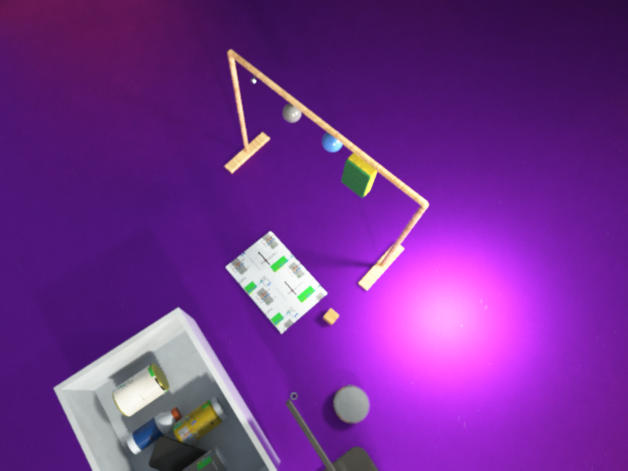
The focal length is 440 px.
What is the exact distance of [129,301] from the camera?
112.5cm

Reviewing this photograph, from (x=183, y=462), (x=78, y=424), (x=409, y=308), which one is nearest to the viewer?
(x=78, y=424)

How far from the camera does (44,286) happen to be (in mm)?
1126

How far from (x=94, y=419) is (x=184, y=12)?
129.1 cm

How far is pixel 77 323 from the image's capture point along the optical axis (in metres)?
1.098

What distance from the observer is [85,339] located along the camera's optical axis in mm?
1086

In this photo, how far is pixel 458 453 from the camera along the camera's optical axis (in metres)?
1.047

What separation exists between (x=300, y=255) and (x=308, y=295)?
116 millimetres

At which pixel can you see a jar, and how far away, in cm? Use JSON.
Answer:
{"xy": [200, 421], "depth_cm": 97.9}

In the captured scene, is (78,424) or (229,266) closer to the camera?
(78,424)

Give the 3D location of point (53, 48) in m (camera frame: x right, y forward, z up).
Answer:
(-0.861, 1.394, 0.618)

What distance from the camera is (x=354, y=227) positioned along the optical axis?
4.043 ft

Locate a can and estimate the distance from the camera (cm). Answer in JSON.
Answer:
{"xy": [351, 404], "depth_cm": 103.7}

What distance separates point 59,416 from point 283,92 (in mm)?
924

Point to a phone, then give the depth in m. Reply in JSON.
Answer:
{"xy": [174, 454], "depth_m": 0.954}

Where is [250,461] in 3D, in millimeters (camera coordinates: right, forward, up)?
(-149, 1011, -529)

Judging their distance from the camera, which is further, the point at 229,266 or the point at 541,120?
the point at 541,120

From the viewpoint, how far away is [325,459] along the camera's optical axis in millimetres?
599

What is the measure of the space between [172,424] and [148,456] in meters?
0.097

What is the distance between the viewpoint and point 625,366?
44.93 inches

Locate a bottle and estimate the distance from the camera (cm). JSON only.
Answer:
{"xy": [152, 430], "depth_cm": 97.9}
